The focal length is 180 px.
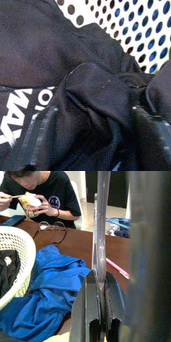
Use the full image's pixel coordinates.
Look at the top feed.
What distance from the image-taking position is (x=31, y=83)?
146 mm

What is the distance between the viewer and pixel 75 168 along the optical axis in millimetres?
113

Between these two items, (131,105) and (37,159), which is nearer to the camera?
(37,159)

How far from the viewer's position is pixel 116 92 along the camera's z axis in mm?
118

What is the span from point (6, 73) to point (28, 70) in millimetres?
17

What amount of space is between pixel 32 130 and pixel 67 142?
3.8cm

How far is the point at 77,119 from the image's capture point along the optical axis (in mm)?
118

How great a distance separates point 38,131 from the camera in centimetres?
7.9

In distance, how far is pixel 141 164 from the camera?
0.092m

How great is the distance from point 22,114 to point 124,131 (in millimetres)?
72

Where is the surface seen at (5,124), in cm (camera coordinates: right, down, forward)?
(-5.8, 2.8, 12.9)

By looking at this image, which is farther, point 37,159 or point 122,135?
point 122,135

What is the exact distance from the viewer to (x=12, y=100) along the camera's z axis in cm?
13.6

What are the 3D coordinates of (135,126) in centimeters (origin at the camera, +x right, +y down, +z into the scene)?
(2.6, 2.2, 9.6)

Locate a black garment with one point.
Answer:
[3, 48]

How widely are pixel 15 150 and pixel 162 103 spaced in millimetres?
81

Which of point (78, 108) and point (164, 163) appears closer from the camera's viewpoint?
point (164, 163)

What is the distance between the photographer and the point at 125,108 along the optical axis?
0.113 metres
